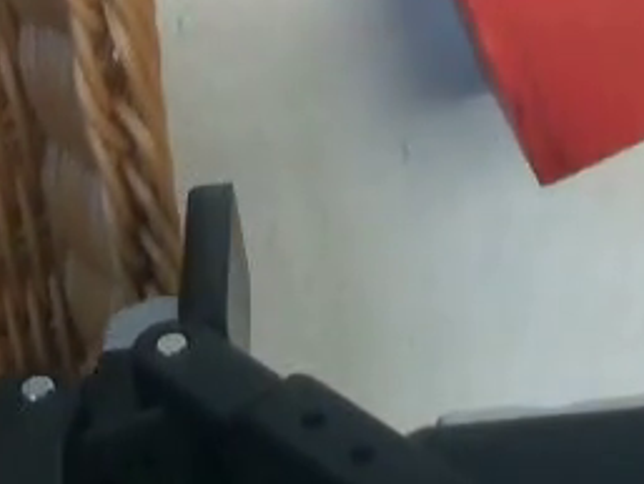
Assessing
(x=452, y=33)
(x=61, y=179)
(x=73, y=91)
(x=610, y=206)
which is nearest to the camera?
(x=73, y=91)

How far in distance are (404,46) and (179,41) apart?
49 mm

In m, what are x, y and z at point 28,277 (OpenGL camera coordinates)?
(-0.066, -0.008, -0.342)

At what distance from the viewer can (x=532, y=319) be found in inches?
14.78

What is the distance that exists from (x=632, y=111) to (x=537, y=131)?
0.02 m

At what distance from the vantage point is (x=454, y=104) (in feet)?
1.13

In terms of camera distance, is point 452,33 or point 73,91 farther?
point 452,33

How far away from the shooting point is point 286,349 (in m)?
0.37

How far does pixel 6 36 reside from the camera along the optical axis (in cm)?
31.3

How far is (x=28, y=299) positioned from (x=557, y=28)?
0.437 ft

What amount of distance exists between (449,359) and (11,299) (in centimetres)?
10.9

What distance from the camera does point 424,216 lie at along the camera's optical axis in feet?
1.18

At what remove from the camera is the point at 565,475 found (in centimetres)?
14.9

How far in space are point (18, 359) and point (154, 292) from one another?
0.253 ft

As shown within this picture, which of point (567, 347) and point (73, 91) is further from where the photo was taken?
point (567, 347)

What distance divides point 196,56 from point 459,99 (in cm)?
5.9

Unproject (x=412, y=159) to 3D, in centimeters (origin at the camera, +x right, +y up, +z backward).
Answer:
(2.1, 1.9, -35.1)

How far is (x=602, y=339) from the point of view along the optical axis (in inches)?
14.98

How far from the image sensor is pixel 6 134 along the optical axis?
1.062ft

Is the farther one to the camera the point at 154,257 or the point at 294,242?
the point at 294,242

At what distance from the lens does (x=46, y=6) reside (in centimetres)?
27.9

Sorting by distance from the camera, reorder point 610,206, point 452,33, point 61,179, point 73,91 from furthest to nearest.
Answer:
point 610,206, point 452,33, point 61,179, point 73,91

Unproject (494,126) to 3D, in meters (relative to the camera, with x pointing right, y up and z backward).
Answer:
(0.039, 0.026, -0.349)
